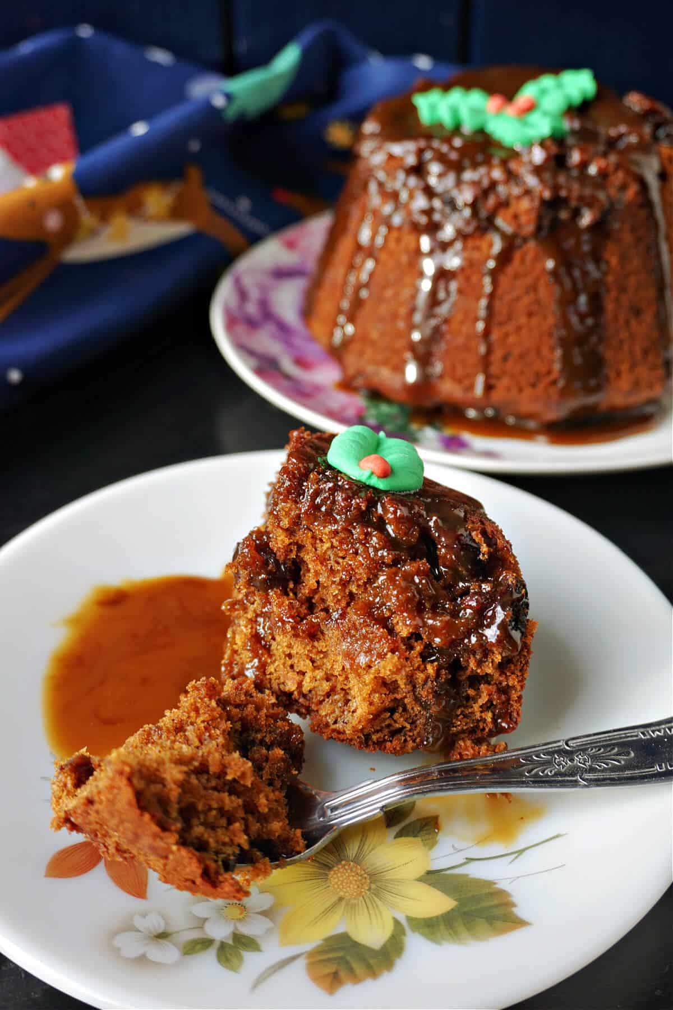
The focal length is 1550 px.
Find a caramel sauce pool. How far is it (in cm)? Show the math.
Pixel: (131, 659)
Opposite edges: (46, 735), (230, 580)
Size in the image = √((230 - 46)² + (735 - 580)²) = 241 px
Actual size ≈ 6.0 cm
Depth = focal length · actual size / size in the image = 1550 · 6.0 / 241 = 38.6 cm
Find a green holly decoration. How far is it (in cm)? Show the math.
Pixel: (502, 122)
Opposite edges: (420, 116), (595, 94)
Size in the image = √((595 - 420)² + (116 - 94)²) = 176 px
Actual size ≈ 5.5 cm
Depth = focal length · actual size / size in the image = 1550 · 5.5 / 176 = 48.4 cm
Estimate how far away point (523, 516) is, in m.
0.416
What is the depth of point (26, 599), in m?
0.390
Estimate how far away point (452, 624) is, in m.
0.349
